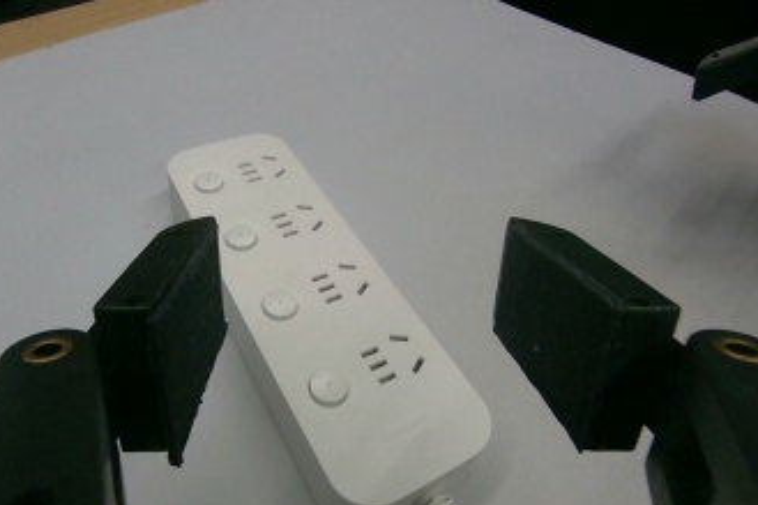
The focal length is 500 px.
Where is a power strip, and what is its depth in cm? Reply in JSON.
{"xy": [374, 402], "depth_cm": 18.6}
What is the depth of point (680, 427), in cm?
7.1
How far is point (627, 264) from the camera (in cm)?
28.7
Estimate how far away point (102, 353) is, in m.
0.08
